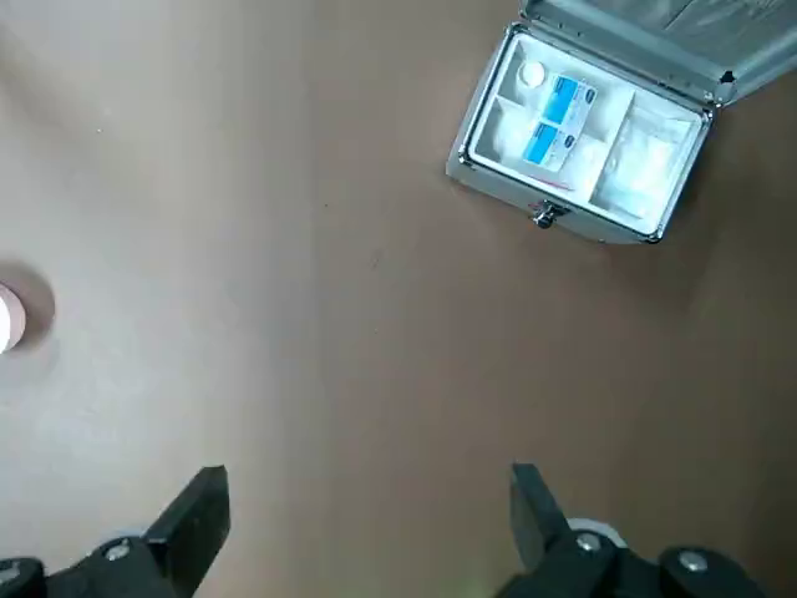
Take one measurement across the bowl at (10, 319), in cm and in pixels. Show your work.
True size ≈ 7.2 cm
Edges: (13, 292), (13, 348)
Size in the image = 348 − 292 = 56 px
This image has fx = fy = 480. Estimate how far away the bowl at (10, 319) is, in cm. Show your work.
Distance = focal length × true size ÷ size in the image = 480 × 7.2 ÷ 56 = 61.7 cm
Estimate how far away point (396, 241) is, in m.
0.645
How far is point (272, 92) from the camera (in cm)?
61.7
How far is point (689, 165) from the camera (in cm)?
54.8
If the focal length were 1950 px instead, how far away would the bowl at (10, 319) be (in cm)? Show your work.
Distance = focal length × true size ÷ size in the image = 1950 × 7.2 ÷ 56 = 250.7 cm
